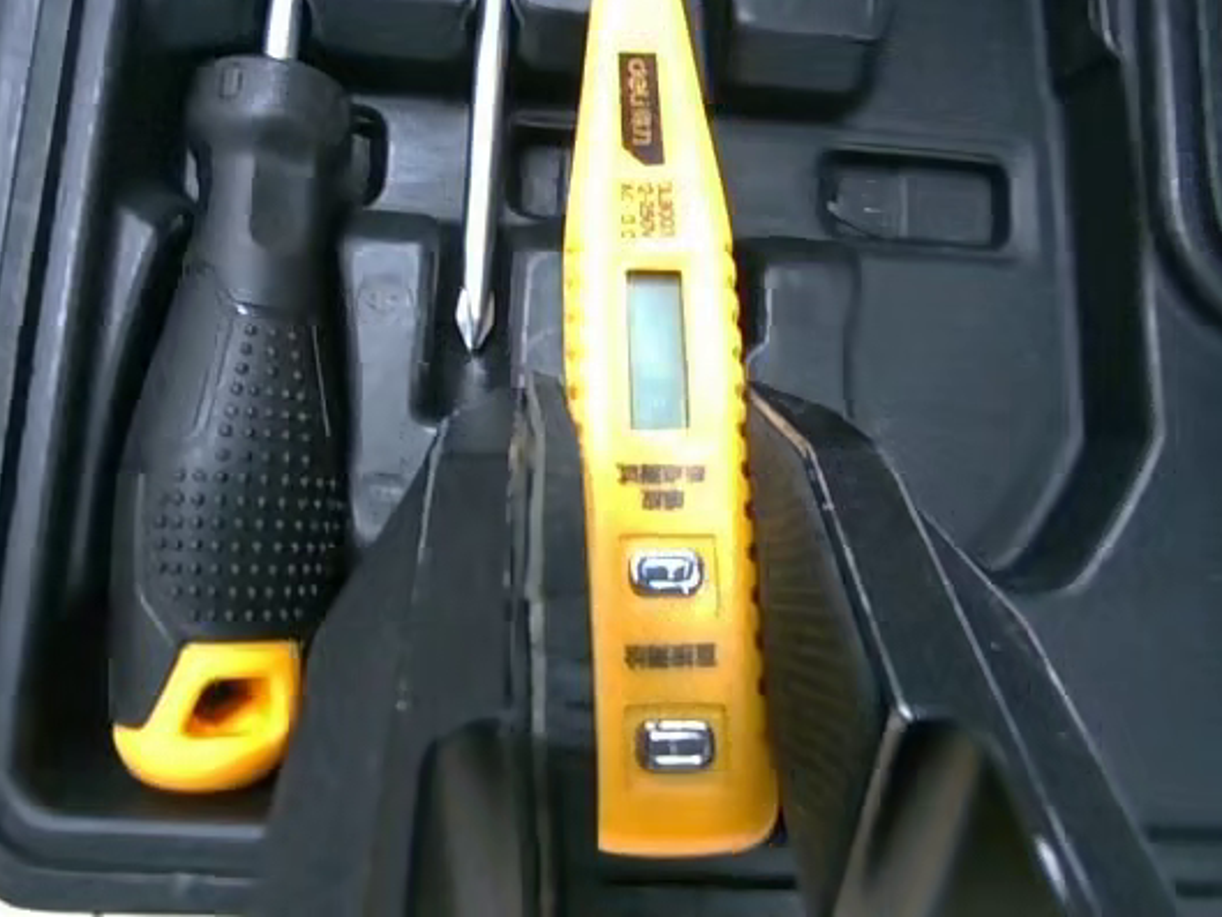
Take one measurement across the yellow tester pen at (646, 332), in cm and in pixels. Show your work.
True span ≈ 1.8 cm
Edges: (566, 339), (738, 326)
Apparent span = √((738 - 566)² + (339 - 326)²) = 172 px
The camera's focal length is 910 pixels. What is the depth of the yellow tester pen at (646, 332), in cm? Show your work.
Distance from the camera = focal length × true span / apparent span = 910 × 1.8 / 172 = 9.5 cm
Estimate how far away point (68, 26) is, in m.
0.113
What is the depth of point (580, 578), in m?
0.067
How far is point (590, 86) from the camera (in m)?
0.104
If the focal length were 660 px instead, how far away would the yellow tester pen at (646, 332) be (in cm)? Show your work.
Distance from the camera = focal length × true span / apparent span = 660 × 1.8 / 172 = 6.9 cm
